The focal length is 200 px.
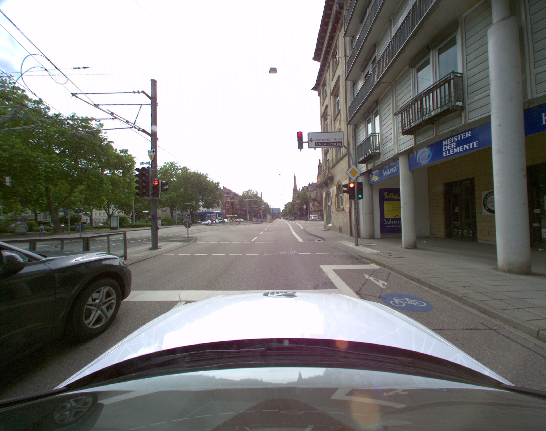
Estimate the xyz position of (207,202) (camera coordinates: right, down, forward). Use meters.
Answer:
(-25.53, -4.32, 75.34)

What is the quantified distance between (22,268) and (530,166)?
13.2 meters

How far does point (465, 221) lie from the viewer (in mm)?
10300

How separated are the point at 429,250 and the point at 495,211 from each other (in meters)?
3.08

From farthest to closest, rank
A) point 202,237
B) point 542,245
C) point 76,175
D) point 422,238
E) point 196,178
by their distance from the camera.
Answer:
point 196,178 > point 76,175 > point 202,237 > point 422,238 > point 542,245

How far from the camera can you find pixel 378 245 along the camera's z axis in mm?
9672

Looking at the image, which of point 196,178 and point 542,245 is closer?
point 542,245

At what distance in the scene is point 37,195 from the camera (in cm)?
3466

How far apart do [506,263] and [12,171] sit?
139 ft

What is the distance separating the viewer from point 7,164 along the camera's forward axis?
71.8ft

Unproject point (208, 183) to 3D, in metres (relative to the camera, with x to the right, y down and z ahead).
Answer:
(-23.86, -10.64, 71.49)

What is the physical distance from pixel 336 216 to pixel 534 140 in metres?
11.0

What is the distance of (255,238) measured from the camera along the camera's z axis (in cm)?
1470

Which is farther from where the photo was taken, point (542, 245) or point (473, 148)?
point (542, 245)

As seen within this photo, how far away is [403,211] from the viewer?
8.50m

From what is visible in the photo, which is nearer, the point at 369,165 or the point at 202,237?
the point at 369,165

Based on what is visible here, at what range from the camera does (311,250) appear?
8.90 meters

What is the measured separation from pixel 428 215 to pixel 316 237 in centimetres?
680

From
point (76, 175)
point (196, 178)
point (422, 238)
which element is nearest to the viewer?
point (422, 238)

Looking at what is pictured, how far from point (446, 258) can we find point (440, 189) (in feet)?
22.9

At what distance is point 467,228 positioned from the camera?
1029 centimetres

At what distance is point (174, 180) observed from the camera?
68.6 meters

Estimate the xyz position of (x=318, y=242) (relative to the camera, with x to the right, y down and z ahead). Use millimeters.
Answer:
(2343, 1586, 11532)
